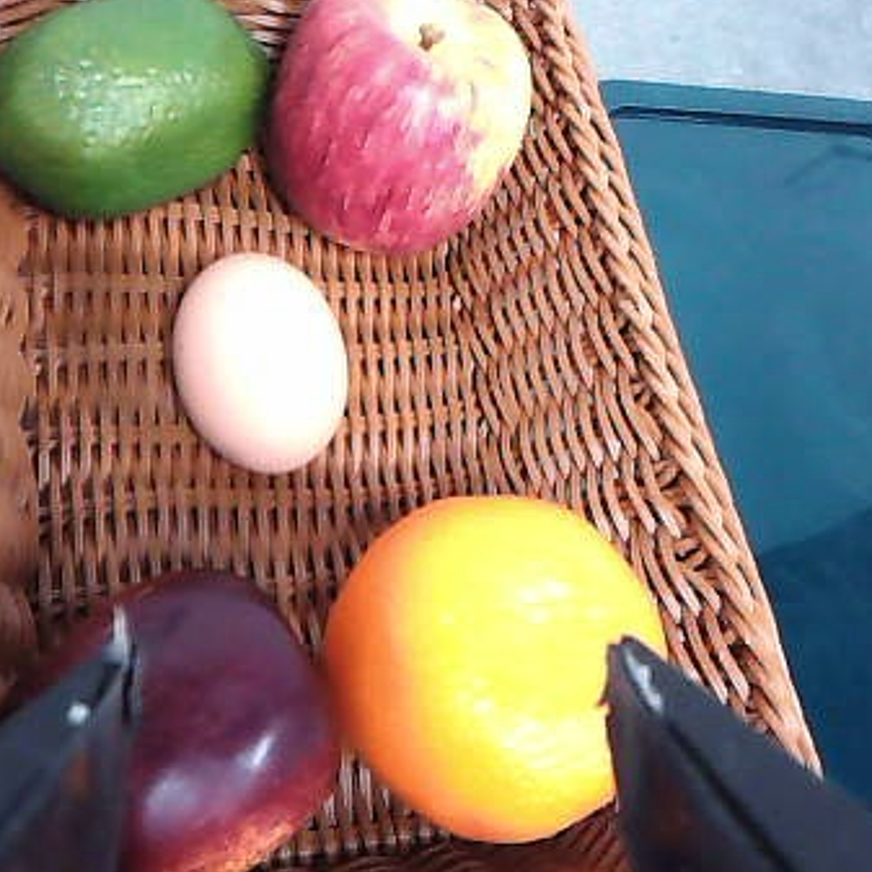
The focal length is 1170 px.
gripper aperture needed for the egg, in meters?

0.043

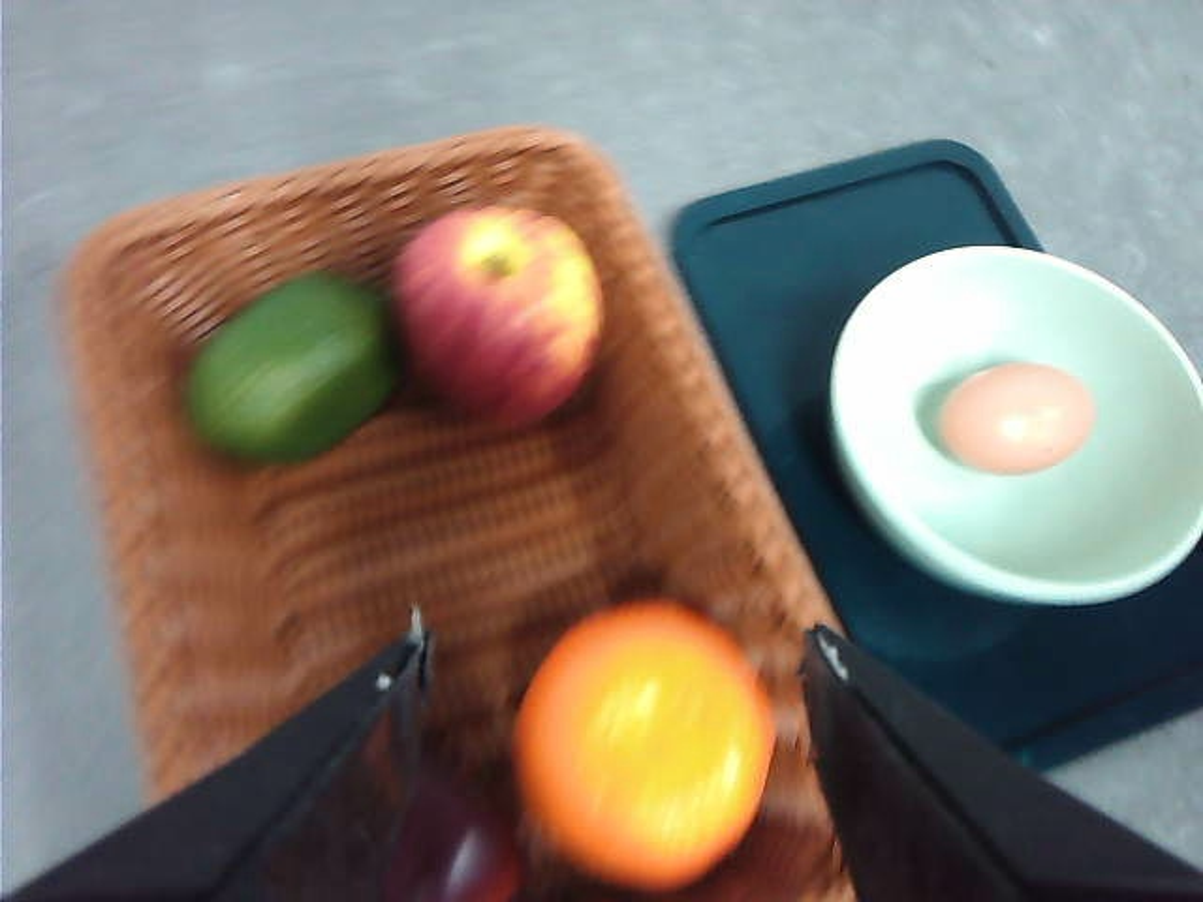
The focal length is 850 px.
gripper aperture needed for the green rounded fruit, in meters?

0.053

